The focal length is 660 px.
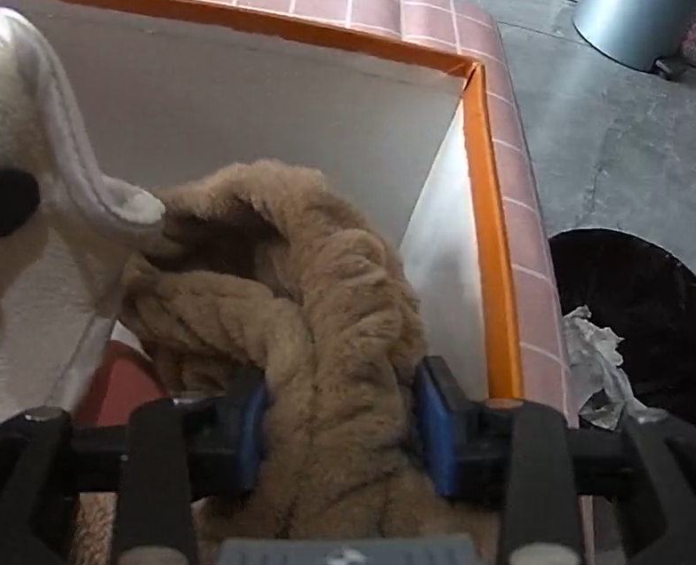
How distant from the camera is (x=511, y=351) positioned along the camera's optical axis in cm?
14.6

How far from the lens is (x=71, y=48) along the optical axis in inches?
8.21

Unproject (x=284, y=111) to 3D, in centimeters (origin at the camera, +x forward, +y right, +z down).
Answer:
(22.8, -2.3, -6.0)

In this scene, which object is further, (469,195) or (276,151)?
(276,151)

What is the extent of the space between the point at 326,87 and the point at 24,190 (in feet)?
0.373

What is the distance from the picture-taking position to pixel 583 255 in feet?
1.979

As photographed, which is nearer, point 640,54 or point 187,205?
point 187,205

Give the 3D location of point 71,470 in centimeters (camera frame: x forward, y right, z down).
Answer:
(8.0, -3.6, 2.5)

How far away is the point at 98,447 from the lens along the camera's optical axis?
0.084 metres

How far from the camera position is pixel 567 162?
102.4cm

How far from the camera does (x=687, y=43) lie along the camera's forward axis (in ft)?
4.194

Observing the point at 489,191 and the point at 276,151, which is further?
the point at 276,151

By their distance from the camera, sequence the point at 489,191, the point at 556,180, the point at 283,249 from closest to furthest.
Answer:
the point at 283,249 → the point at 489,191 → the point at 556,180

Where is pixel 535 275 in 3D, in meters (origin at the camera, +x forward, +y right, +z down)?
(0.317, 0.092, -0.002)

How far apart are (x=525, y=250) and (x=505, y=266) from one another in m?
0.174

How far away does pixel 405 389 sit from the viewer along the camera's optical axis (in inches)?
4.76

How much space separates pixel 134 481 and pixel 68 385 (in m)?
0.096

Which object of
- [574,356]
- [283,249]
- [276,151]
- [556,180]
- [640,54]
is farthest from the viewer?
[640,54]

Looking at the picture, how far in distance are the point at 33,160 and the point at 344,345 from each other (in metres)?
0.086

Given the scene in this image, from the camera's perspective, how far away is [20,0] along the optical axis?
0.191 metres

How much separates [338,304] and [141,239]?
6.3cm

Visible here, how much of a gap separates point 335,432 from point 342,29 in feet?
0.456

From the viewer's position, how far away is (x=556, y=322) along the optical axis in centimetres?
30.2
